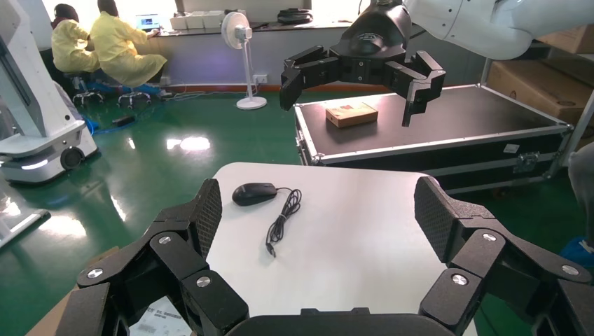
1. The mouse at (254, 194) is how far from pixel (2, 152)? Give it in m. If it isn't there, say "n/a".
approx. 2.32m
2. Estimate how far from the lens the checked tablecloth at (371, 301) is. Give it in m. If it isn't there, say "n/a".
n/a
